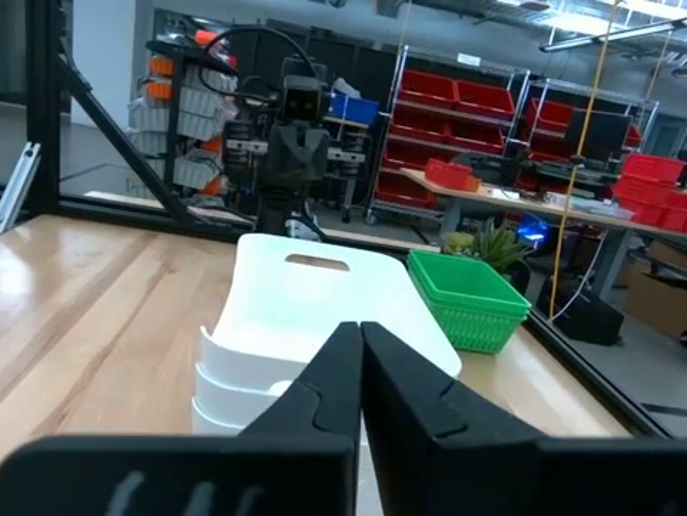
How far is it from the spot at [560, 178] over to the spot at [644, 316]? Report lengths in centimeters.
roughly 114.3 cm
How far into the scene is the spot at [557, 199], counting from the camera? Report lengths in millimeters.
2840 mm, roughly.
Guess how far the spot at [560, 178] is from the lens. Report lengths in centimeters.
364.2 cm or so.
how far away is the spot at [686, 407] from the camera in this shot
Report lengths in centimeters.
About 233.1 cm from the camera.
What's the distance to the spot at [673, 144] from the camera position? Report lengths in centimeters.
454.6 cm.
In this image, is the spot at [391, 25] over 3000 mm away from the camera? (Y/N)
Y
